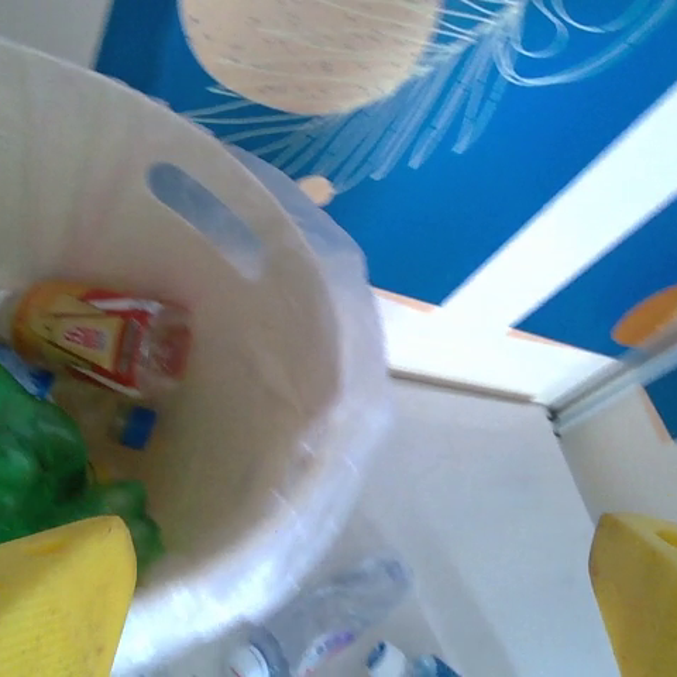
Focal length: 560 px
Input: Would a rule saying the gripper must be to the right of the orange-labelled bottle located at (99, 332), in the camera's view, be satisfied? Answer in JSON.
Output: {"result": "yes"}
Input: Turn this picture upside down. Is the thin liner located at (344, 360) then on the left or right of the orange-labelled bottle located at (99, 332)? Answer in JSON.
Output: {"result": "left"}
